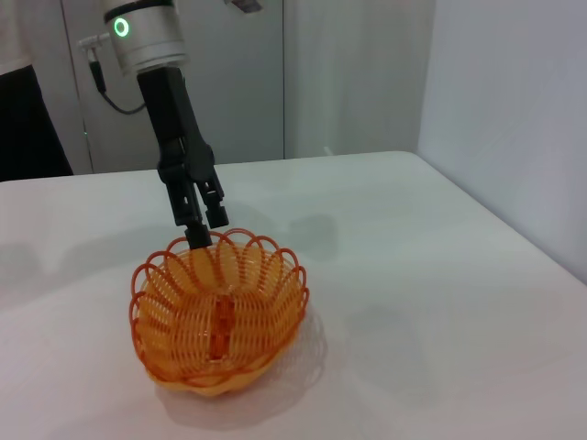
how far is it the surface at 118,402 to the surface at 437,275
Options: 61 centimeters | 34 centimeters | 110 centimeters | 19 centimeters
34 centimeters
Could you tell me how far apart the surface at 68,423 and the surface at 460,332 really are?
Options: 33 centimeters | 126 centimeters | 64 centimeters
33 centimeters
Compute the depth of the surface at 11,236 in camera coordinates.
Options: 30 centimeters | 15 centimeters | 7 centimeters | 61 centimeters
61 centimeters
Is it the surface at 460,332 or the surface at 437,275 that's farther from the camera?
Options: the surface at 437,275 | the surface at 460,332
the surface at 437,275
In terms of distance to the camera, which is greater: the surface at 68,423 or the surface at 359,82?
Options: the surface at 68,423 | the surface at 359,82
the surface at 359,82
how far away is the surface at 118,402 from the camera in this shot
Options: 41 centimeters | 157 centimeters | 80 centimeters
41 centimeters
